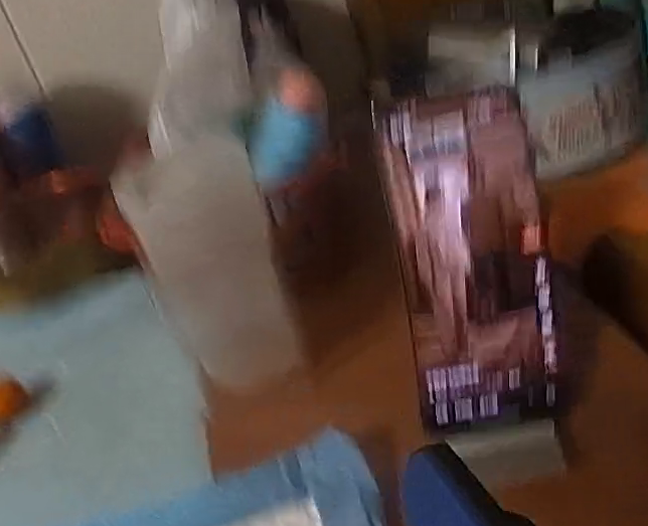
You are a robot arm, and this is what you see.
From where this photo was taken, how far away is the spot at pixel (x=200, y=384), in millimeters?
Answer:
Roughly 402 millimeters.
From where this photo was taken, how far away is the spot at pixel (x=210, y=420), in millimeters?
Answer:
Roughly 371 millimeters.
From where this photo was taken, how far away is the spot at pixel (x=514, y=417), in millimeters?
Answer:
Roughly 299 millimeters.
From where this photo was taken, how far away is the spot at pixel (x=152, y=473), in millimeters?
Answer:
Roughly 342 millimeters.
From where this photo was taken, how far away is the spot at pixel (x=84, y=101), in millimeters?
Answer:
Roughly 698 millimeters.
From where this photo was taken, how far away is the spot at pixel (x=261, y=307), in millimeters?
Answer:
Roughly 361 millimeters.
